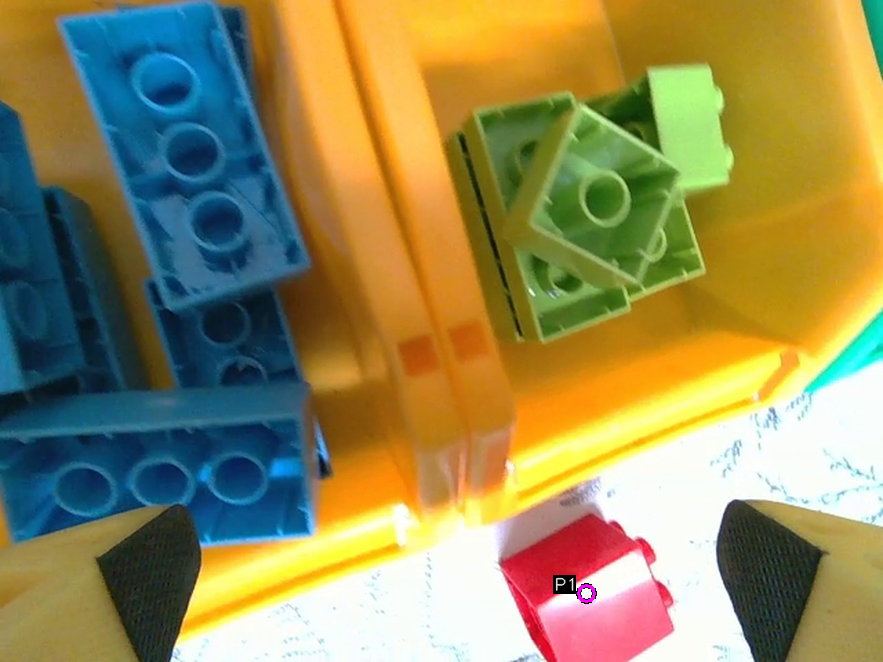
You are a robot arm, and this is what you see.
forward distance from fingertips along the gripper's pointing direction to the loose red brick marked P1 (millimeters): 40
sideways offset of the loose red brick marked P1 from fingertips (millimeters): right: 40
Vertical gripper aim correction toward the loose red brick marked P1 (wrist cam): down
